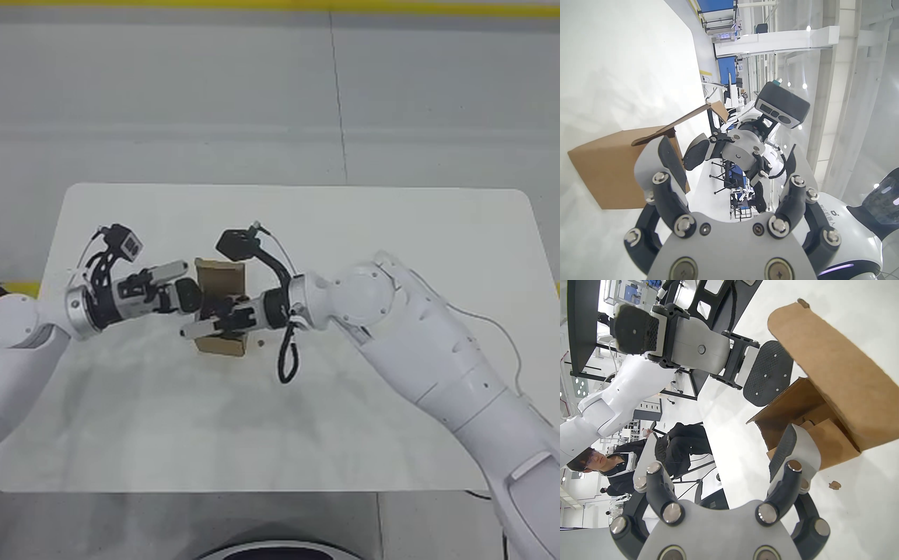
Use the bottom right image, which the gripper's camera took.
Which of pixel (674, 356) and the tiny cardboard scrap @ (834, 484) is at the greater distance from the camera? tiny cardboard scrap @ (834, 484)
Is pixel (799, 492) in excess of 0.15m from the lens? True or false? False.
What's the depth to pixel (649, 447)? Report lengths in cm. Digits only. 9.6
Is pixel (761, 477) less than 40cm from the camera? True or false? True.
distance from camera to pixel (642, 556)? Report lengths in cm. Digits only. 4.4
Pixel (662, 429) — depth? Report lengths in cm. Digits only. 251.1
